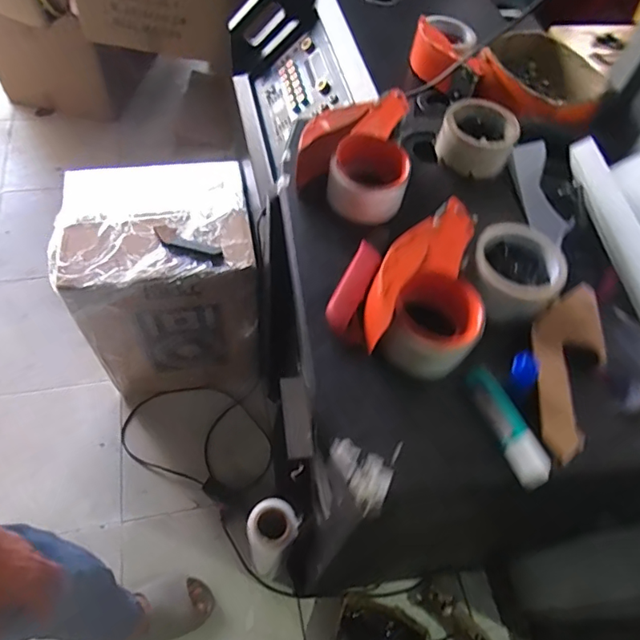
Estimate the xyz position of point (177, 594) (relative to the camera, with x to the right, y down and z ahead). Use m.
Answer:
(-0.327, 0.630, 1.160)

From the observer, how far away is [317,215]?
57.7 centimetres

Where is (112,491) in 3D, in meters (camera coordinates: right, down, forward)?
(-0.545, 0.450, 1.329)

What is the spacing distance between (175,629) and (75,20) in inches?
73.15

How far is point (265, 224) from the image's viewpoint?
36.20 inches

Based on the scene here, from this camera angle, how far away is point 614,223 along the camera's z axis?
659mm

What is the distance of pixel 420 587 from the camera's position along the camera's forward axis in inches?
50.44

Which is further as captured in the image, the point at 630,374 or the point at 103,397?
the point at 103,397

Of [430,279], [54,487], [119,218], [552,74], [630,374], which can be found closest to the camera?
[430,279]

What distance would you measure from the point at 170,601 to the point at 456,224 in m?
1.091

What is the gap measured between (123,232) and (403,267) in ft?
2.626

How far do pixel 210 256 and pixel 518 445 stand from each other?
78.2 centimetres

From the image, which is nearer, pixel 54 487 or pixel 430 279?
pixel 430 279

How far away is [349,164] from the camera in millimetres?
581

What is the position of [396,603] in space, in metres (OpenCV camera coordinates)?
(0.182, 0.674, 1.203)

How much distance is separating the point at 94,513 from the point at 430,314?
46.39 inches

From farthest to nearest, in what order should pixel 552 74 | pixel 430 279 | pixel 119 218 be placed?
1. pixel 119 218
2. pixel 552 74
3. pixel 430 279

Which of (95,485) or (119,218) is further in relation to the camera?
(95,485)

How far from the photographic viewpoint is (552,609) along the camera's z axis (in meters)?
1.120

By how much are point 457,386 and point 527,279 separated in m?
0.132

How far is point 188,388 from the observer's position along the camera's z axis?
57.15 inches

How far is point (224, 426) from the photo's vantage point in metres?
1.432

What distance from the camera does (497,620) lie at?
1.245m
